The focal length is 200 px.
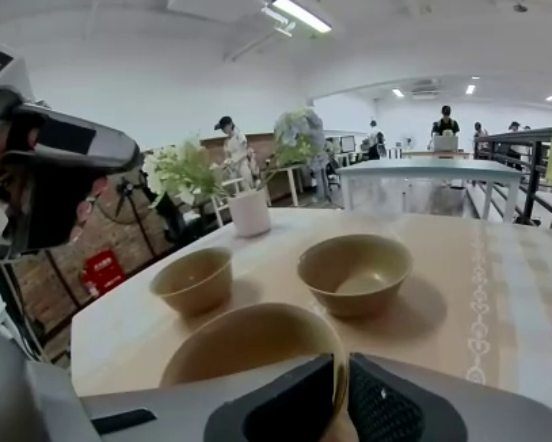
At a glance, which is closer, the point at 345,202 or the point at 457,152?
the point at 345,202

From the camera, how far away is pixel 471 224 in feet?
0.856

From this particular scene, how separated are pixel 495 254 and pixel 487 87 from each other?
18.389ft

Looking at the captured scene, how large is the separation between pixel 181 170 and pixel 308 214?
30.2 cm

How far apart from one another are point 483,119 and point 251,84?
482.0cm

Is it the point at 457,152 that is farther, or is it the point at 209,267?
the point at 457,152

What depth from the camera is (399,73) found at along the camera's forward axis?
2.741 meters

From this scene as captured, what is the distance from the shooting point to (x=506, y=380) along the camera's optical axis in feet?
0.170

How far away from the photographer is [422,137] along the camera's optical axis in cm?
408.5

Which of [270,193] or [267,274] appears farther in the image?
[270,193]

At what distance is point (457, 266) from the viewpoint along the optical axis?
0.179 m

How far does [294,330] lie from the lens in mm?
127

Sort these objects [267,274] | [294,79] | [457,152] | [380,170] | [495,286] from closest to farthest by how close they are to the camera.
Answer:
[495,286]
[267,274]
[380,170]
[457,152]
[294,79]

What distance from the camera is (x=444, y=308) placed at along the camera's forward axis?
0.135m

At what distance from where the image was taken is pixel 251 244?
0.416 meters

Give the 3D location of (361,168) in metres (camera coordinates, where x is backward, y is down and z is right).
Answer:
(-1.262, -0.359, 0.538)

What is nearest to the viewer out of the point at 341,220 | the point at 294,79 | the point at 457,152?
the point at 341,220

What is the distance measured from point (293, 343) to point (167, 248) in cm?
300.9

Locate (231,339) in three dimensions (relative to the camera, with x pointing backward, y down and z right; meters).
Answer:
(-0.142, 0.085, -0.038)

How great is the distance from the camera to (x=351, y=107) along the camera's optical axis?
15.083ft

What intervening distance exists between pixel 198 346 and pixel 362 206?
2949 mm

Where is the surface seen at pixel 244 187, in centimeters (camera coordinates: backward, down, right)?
(-271.9, -42.0, -39.9)

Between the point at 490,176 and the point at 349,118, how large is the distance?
4551mm
